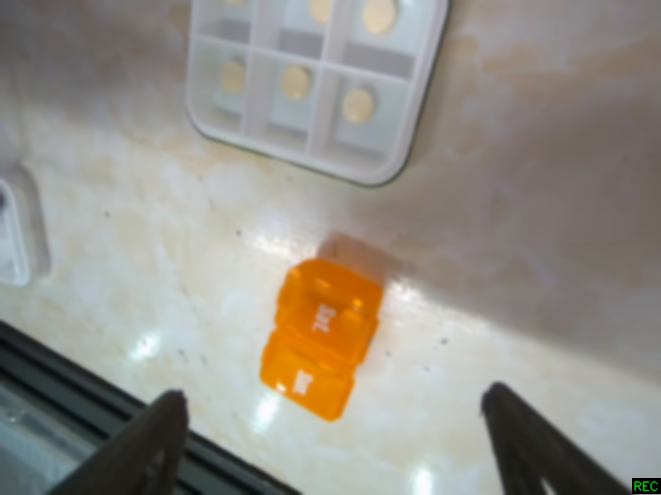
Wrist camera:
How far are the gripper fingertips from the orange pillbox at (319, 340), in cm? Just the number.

3.5

